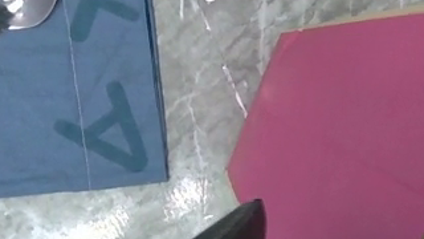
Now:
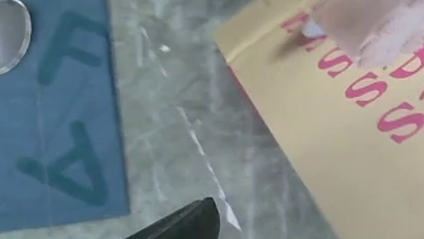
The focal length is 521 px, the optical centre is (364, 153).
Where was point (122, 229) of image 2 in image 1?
[162, 194]
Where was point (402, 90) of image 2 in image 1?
moved
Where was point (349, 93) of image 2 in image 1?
moved
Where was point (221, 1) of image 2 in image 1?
out of view
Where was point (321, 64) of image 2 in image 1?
moved
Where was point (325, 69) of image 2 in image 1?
moved
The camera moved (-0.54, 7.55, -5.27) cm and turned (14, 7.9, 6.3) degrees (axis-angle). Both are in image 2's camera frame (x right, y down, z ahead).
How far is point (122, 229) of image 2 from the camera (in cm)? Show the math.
In image 1: (162, 194)
Lens distortion: small
With the camera's turn undone = (162, 194) rotated by (-14, -7.9, -6.3) degrees = (73, 365)
Parallax in y = 365 - 229 = 136 px
Pixels from centre = 365 - 153 = 212 px
Depth = (focal length * move down - pixels from centre * move ahead) / parallax = (521 * 7.55 - 212 * (-5.27)) / 136 = (3933.55 - (-1117.24)) / 136 = 5050.79 / 136 = 37.1 cm
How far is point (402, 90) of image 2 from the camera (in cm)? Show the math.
In image 1: it moved, so can't triangulate
Estimated depth: about 23.0 cm
